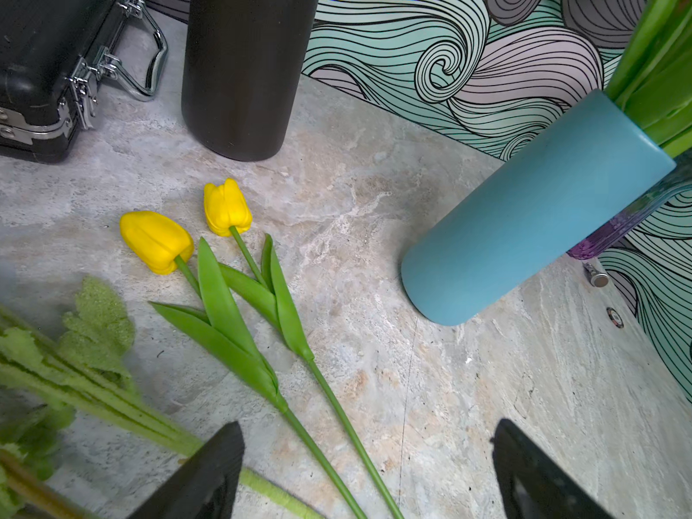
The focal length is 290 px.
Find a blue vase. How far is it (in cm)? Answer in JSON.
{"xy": [587, 166], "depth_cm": 19.2}
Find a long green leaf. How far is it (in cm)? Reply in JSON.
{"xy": [248, 366], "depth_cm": 20.2}
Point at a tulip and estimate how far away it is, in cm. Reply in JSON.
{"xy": [155, 236], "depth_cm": 20.1}
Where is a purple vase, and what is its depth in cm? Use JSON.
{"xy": [691, 175], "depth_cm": 45.4}
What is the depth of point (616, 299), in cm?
61.4
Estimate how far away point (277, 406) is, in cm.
20.5
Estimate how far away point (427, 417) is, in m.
0.267
